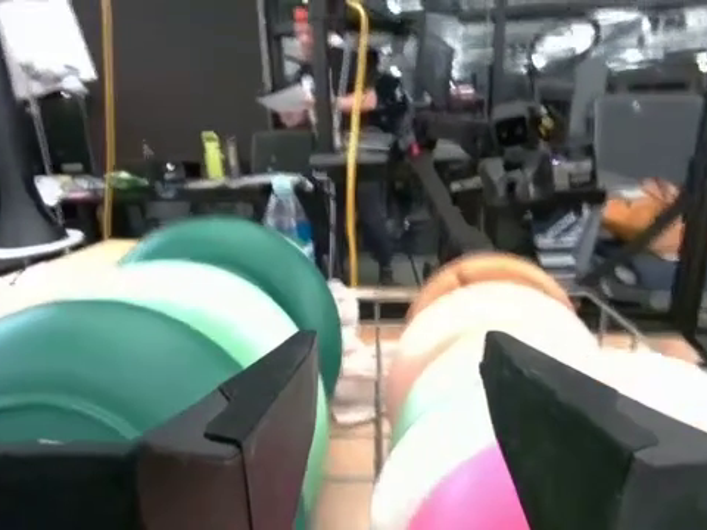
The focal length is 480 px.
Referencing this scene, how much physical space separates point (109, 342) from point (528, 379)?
0.22 m

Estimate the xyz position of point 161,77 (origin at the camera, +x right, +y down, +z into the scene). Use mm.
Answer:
(-1294, -1266, 3222)

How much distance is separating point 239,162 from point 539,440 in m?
2.92

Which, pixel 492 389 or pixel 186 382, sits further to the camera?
pixel 186 382

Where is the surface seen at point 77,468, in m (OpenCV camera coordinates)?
(-0.021, 0.015, 0.035)

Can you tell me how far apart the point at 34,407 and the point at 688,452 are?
250mm

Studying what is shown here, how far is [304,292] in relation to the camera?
1.391 feet

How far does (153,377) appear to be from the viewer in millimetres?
230

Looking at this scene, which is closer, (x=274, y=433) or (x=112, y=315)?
(x=274, y=433)

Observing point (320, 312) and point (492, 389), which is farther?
point (320, 312)

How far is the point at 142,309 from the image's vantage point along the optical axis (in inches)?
10.24

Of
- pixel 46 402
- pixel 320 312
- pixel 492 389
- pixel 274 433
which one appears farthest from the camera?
pixel 320 312

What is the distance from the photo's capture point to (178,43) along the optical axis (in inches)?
124.21

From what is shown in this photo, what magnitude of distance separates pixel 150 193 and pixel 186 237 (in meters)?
2.26

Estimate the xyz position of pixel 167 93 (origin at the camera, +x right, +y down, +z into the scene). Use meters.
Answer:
(-1.260, -1.162, 3.238)

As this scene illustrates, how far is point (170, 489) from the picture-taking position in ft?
0.12

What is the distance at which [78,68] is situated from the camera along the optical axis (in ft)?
11.58

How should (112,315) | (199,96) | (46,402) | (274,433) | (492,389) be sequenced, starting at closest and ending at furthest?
(274,433) < (492,389) < (46,402) < (112,315) < (199,96)

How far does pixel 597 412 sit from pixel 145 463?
5.8 centimetres

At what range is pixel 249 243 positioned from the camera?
427 mm

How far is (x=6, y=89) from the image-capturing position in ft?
6.45

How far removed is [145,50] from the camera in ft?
10.52
